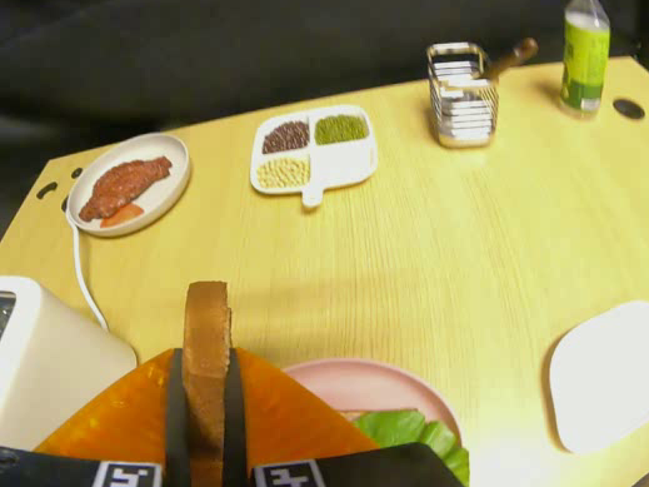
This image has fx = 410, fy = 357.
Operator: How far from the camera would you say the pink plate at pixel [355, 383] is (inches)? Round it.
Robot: Measured from the camera, the pink plate at pixel [355, 383] is 12 in away.
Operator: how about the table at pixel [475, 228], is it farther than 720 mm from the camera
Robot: Nope.
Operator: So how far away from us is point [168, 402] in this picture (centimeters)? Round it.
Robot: The camera is separated from point [168, 402] by 10 cm.
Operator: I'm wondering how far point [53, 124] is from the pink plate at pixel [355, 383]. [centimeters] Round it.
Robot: The distance separating the pink plate at pixel [355, 383] and point [53, 124] is roughly 72 cm.
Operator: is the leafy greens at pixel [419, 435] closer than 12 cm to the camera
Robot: Nope.
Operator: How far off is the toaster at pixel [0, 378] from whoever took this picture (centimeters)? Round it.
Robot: Measured from the camera, the toaster at pixel [0, 378] is 17 cm away.
